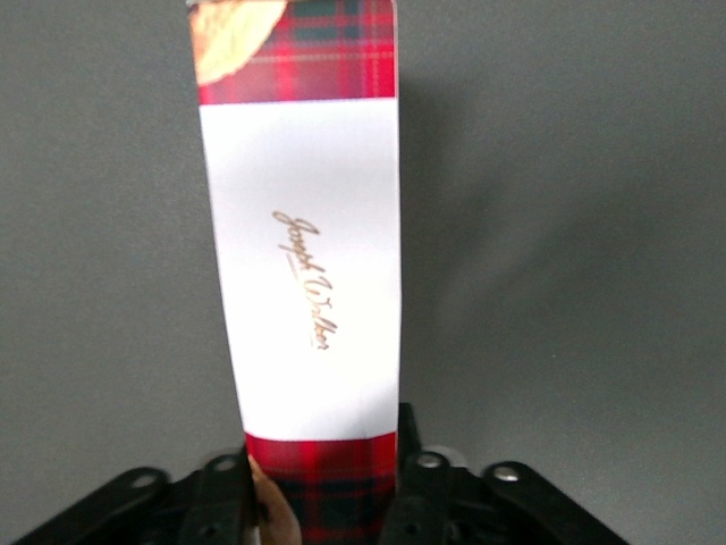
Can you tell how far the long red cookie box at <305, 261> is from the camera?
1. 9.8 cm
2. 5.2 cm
1
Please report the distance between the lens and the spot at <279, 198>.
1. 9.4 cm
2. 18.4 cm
1
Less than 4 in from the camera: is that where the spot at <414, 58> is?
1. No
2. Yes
1
